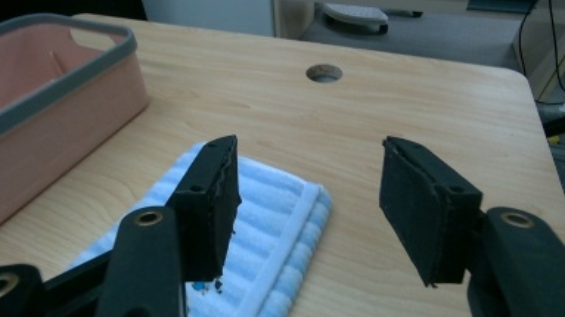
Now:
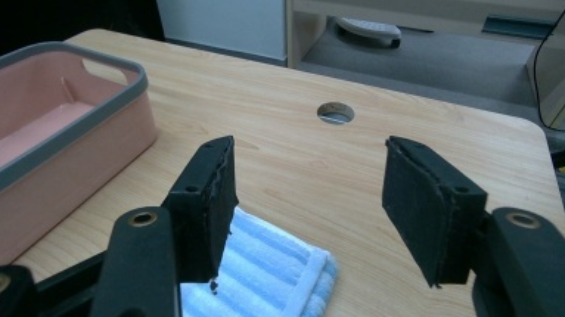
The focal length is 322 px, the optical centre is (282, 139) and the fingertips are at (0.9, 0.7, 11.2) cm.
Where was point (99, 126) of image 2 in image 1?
[88, 83]
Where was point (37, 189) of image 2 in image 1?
[32, 141]
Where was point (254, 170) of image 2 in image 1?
[247, 126]
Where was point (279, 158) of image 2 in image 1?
[271, 114]
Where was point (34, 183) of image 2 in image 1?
[29, 135]
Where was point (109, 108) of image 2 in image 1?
[97, 66]
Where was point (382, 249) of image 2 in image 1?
[374, 185]
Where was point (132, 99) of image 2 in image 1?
[121, 58]
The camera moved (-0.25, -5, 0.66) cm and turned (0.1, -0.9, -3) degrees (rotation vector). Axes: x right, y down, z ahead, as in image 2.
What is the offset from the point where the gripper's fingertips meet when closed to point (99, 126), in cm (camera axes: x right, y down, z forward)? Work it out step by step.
In image 1: (88, 83)
Lens distortion: small
Corrected for the turn = (88, 83) rotated by (-0.1, 0.9, 3) degrees = (98, 74)
Disparity in y = 74 - 126 = -52 px
Pixels from centre = 74 - 139 = -65 px
Depth = (focal length · move down - pixels from centre · move ahead) / disparity = (322 · (-5) - (-65) · 0.66) / (-52) = (-1610 - (-42.9)) / (-52) = -1567.1 / (-52) = 30.1 cm
Right of the camera ≈ -17.2 cm
Down from the camera ≈ -1.3 cm
Offset = (right, down, depth) - fingertips = (-17.2, -1.3, 30.1) - (0.9, 0.7, 11.2) = (-18.1, -2.0, 18.9) cm
Between the fingers? no
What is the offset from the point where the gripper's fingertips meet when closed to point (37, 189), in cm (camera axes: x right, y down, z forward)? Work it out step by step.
In image 1: (32, 141)
Lens distortion: small
Corrected for the turn = (32, 141) rotated by (-0.1, 0.9, 3) degrees = (40, 129)
Disparity in y = 129 - 189 = -60 px
Pixels from centre = 129 - 139 = -10 px
Depth = (focal length · move down - pixels from centre · move ahead) / disparity = (322 · (-5) - (-10) · 0.66) / (-60) = (-1610 - (-6.6)) / (-60) = -1603.4 / (-60) = 26.7 cm
Right of the camera ≈ -20.6 cm
Down from the camera ≈ 4.2 cm
Offset = (right, down, depth) - fingertips = (-20.6, 4.2, 26.7) - (0.9, 0.7, 11.2) = (-21.5, 3.5, 15.5) cm
Between the fingers? no
